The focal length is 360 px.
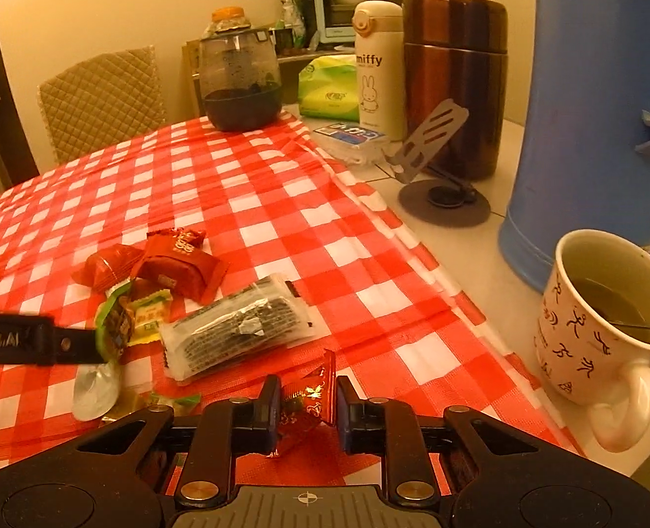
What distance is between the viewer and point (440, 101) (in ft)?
1.10

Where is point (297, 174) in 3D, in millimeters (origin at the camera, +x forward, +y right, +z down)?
(375, -28, -93)

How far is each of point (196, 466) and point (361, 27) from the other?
1.506 ft

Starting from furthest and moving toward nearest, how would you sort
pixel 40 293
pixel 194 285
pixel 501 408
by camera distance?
pixel 40 293, pixel 194 285, pixel 501 408

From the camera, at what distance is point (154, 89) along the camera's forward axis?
3.378 feet

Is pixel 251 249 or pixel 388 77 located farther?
pixel 388 77

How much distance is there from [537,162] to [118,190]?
1.492 feet

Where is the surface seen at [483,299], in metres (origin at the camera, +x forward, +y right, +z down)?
(0.234, 0.108, 0.022)

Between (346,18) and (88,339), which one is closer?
(88,339)

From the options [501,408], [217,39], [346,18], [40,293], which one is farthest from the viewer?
[346,18]

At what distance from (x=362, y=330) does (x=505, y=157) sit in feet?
1.16

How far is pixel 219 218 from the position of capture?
1.074ft

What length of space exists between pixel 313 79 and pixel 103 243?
41.4 centimetres

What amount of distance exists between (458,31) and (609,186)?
0.21 meters

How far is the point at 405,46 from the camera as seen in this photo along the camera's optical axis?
1.099 feet

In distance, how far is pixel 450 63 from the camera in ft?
1.00

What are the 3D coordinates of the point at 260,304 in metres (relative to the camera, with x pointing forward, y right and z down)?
(0.208, -0.037, 0.023)

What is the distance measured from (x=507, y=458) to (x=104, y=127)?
52.53 inches

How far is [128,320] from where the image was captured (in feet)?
0.68

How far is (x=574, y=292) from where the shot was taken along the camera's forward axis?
0.14m

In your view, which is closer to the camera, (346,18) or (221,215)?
(221,215)

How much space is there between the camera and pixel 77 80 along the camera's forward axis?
2.962 ft

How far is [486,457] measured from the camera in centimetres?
6.2
